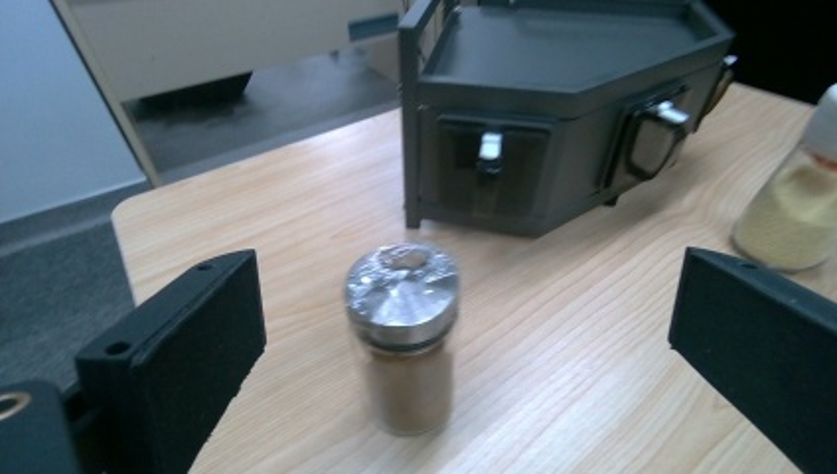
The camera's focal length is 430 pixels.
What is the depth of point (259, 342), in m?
0.09
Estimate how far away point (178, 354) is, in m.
0.06
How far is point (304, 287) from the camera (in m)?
0.33
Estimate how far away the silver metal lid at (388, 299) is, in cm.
20.3
